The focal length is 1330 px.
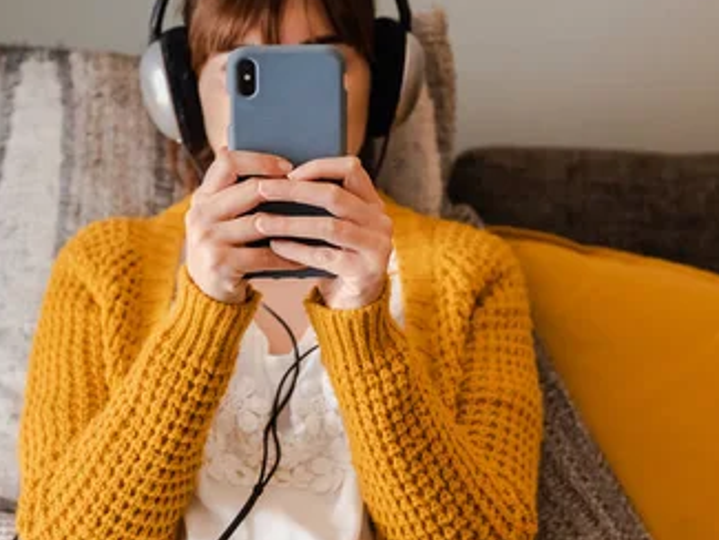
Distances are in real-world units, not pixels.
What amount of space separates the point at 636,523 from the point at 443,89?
49 centimetres

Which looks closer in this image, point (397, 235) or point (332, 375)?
point (332, 375)

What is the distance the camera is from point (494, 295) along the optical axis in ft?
3.89

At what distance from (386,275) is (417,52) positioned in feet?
1.01

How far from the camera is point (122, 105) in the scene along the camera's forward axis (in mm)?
1355

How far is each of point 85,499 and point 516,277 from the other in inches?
17.9

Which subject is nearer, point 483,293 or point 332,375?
point 332,375

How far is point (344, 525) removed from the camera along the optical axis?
1.03 metres

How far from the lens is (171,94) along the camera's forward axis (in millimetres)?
1168

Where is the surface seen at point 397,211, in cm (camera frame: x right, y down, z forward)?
(4, -6, 127)

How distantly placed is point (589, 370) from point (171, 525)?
49 cm

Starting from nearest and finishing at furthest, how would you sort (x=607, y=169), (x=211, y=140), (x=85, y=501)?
(x=85, y=501) → (x=211, y=140) → (x=607, y=169)

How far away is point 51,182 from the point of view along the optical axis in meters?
1.33

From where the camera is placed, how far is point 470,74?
170cm

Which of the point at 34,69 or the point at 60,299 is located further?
the point at 34,69

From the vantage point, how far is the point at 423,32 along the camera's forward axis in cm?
140

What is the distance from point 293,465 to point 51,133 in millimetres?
486

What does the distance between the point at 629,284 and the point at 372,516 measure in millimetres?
445

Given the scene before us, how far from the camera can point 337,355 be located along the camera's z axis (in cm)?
98

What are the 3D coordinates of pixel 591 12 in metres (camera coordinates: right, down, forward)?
(0.29, -0.32, 1.70)

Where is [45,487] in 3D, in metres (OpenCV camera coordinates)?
(-0.25, 0.17, 1.02)

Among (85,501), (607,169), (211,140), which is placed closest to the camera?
(85,501)

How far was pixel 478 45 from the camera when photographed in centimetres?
170
